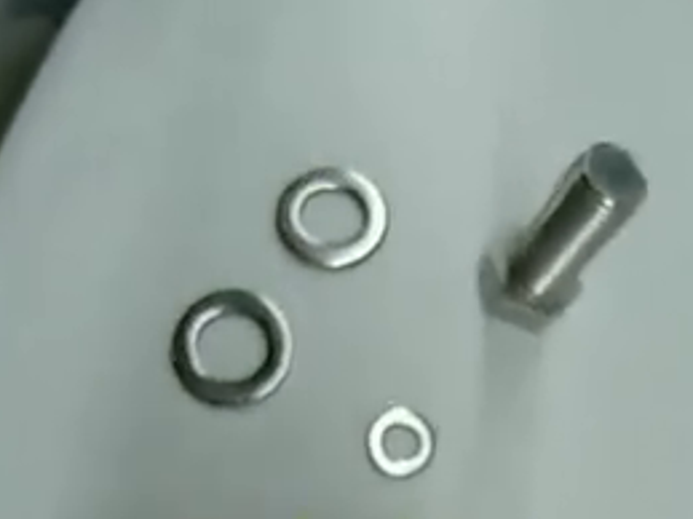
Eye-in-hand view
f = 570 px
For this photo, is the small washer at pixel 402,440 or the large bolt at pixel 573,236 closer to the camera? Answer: large bolt
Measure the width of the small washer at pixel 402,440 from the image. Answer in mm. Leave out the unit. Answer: 19
